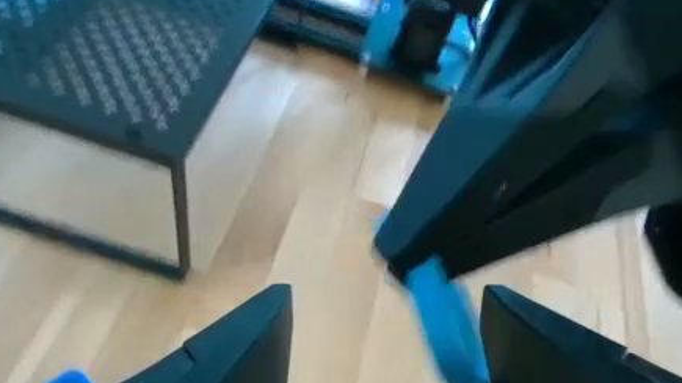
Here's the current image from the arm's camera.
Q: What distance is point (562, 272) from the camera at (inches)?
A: 19.4
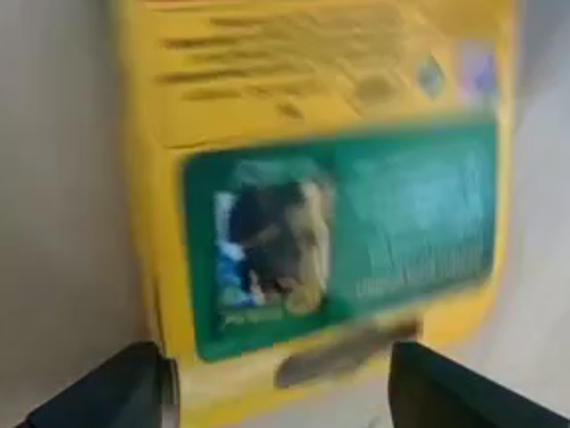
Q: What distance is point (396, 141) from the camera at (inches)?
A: 4.0
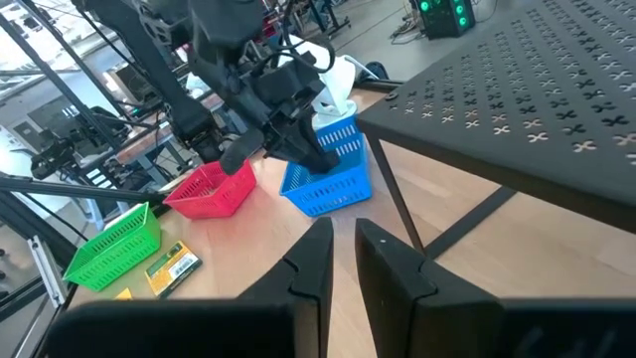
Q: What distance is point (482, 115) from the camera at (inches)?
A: 6.1
